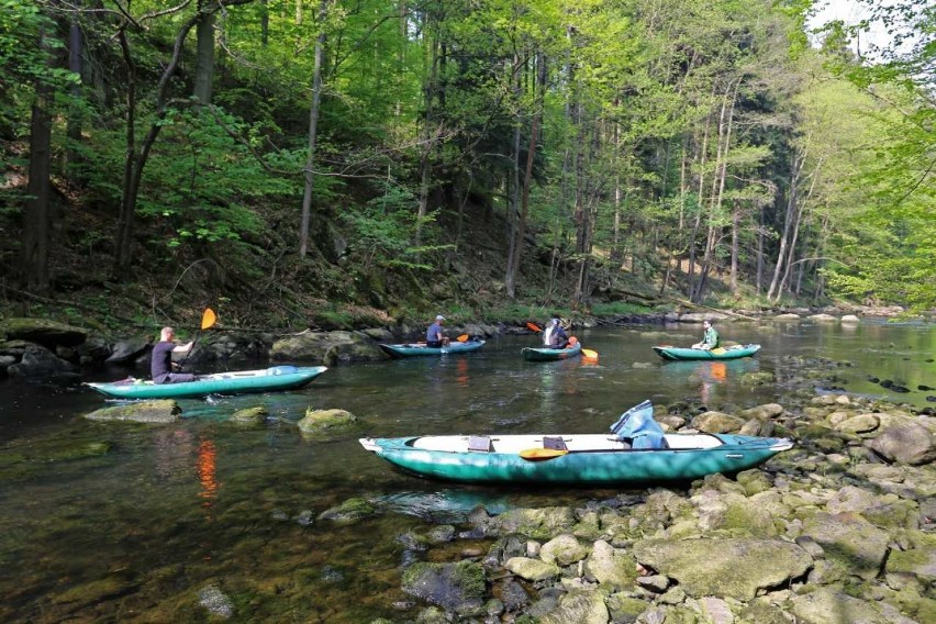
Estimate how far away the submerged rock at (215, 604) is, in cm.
396.3
